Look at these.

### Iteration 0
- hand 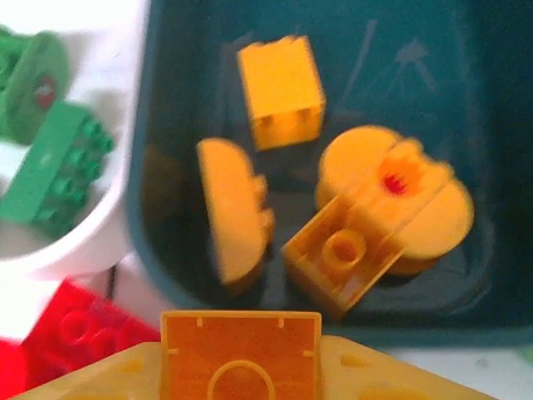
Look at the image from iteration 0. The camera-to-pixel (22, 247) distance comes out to 0.22 metres.

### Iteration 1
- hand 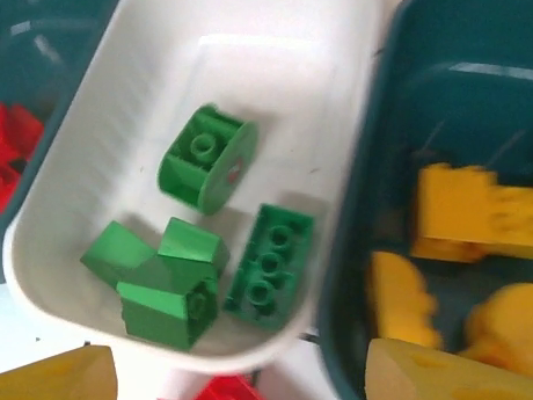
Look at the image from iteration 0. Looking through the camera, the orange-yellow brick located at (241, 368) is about 0.08 metres away.

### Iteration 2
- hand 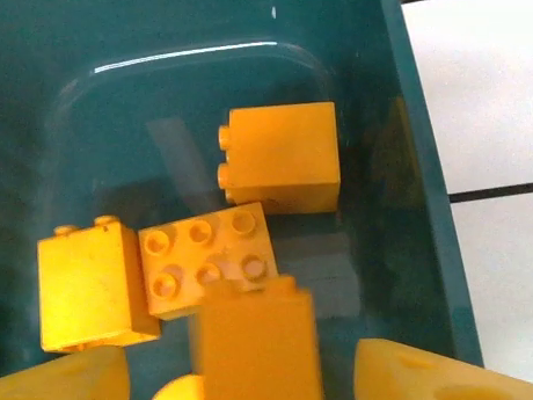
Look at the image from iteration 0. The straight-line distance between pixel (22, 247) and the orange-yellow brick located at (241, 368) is 0.18 metres.

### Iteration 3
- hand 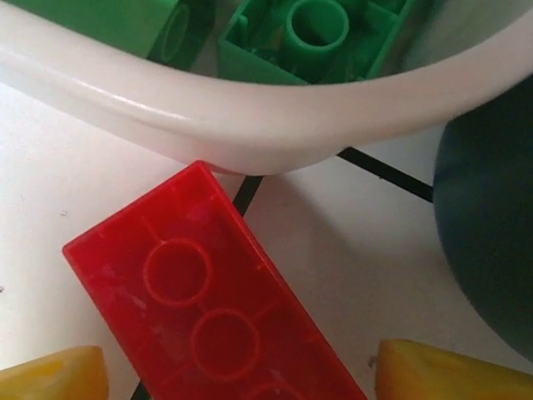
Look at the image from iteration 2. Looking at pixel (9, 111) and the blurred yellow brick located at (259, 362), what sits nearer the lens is the blurred yellow brick located at (259, 362).
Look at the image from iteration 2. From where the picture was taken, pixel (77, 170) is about 0.20 metres away.
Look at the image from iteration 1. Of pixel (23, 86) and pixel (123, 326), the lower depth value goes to pixel (123, 326).
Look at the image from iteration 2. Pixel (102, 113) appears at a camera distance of 0.21 metres.
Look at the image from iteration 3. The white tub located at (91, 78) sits 0.05 metres from the camera.
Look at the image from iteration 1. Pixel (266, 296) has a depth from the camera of 0.23 metres.
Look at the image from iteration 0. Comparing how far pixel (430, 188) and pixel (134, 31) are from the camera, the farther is pixel (134, 31).
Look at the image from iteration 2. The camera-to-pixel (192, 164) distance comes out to 0.20 metres.
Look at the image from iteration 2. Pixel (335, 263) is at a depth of 0.18 metres.
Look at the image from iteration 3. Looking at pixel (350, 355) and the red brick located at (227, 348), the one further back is pixel (350, 355).
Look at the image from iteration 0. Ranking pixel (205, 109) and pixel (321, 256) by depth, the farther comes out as pixel (205, 109).
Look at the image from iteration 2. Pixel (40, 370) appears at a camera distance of 0.07 metres.
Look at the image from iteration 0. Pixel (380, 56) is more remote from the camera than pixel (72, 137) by 0.04 metres.
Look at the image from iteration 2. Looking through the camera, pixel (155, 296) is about 0.16 metres away.
